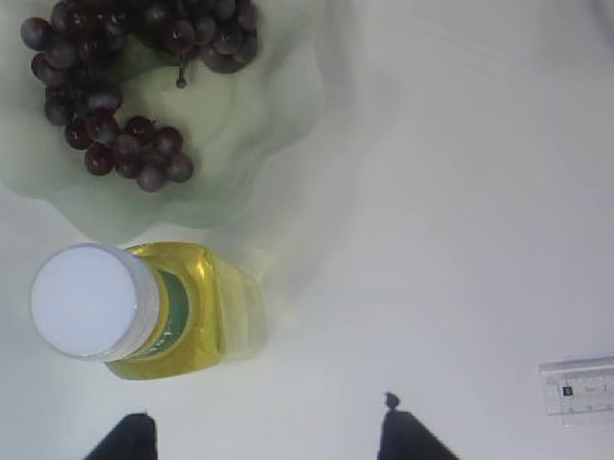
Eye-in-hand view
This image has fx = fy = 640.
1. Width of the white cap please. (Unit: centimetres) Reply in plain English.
About 4.2 cm.
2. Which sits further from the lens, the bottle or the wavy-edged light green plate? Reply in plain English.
The wavy-edged light green plate is farther.
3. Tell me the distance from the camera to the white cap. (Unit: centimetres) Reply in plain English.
Roughly 21.4 cm from the viewpoint.
